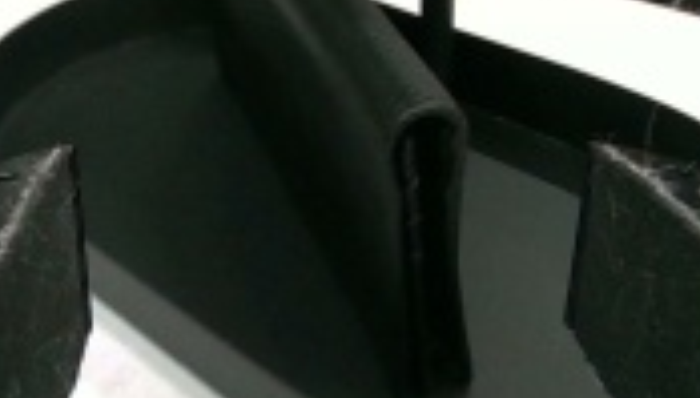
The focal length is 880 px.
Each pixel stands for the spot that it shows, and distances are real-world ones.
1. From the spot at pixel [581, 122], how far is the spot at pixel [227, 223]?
12 cm.
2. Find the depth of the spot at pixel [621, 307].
10 cm.
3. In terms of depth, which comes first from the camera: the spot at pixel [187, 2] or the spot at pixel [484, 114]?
The spot at pixel [484, 114].
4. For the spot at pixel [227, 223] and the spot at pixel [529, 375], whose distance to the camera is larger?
The spot at pixel [227, 223].
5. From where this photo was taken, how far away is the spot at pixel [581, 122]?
30 cm.
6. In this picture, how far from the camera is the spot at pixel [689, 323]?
9 cm.
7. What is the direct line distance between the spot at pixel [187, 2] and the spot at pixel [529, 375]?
23 cm.
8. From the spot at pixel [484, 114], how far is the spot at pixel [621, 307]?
23 cm.
